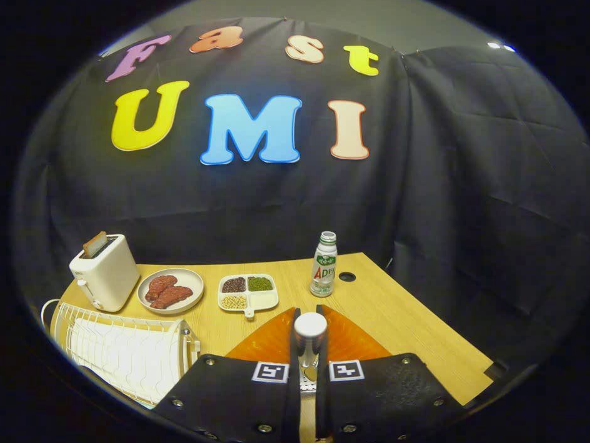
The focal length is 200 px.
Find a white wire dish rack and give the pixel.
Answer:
(122, 352)

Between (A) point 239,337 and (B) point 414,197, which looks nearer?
(A) point 239,337

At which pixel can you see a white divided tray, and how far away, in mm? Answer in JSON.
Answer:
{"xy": [248, 292], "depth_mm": 491}

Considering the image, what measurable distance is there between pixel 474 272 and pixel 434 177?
1.591 feet

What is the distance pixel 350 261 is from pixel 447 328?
44.8 centimetres

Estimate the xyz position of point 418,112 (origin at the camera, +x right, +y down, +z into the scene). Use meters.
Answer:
(0.571, -0.612, 0.708)

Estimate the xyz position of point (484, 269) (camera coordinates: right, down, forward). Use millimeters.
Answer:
(706, 202, 499)

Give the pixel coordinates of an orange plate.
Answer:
[353,342]

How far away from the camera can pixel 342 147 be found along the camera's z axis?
76.2 cm

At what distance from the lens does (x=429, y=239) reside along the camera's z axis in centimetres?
74.9

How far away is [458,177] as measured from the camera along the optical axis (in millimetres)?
614

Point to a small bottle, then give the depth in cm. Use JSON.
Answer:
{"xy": [324, 264], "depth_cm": 46.0}

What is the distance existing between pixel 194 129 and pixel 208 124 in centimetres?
5.6

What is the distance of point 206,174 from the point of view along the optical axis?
66.8 centimetres

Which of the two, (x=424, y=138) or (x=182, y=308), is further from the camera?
(x=424, y=138)

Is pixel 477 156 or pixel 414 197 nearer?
pixel 477 156

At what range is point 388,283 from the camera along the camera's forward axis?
0.55 m

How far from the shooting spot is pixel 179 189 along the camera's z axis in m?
0.65

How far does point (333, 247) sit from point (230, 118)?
0.61m

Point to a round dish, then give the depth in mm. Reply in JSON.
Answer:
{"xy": [171, 290], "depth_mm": 464}

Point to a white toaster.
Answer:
(105, 272)

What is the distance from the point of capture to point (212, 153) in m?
0.65

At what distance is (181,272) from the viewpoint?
0.56 metres
